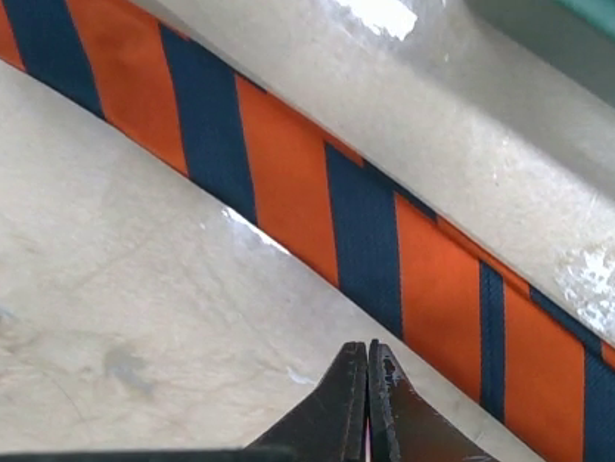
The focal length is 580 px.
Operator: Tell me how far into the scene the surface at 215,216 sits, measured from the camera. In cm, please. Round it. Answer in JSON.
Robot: {"estimate_cm": 20}
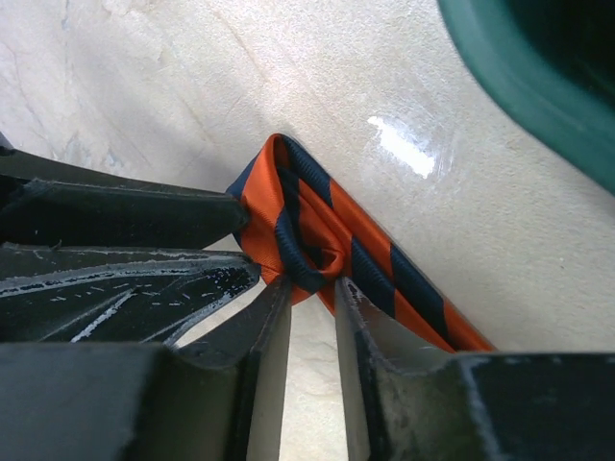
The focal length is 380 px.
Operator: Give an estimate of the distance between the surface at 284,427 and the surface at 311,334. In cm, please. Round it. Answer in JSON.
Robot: {"estimate_cm": 7}
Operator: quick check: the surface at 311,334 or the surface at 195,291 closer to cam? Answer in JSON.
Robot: {"estimate": "surface at 195,291"}
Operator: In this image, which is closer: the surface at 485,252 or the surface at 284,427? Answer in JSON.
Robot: {"estimate": "surface at 485,252"}
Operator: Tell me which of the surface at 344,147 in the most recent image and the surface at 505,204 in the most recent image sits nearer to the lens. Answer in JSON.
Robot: {"estimate": "surface at 505,204 in the most recent image"}
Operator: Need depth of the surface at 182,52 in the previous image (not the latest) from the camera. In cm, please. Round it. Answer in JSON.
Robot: {"estimate_cm": 18}
